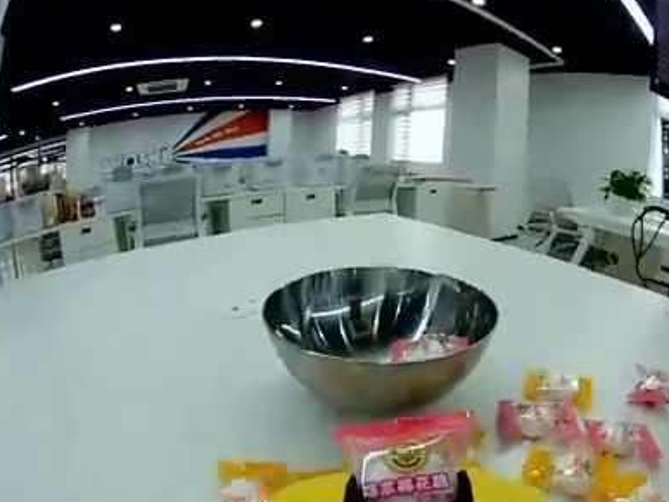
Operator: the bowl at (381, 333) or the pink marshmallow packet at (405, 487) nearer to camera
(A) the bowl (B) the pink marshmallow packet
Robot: B
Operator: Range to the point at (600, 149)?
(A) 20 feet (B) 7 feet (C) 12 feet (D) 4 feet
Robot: C
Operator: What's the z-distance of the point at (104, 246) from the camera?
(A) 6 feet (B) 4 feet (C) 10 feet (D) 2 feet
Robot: A
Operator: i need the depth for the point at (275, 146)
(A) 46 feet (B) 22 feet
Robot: B
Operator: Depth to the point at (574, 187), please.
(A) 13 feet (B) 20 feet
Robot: A
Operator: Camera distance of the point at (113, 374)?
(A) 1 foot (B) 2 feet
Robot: A
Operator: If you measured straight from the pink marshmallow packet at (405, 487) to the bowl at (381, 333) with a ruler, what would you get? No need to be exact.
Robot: 1 foot
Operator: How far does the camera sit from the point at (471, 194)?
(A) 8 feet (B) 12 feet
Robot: B
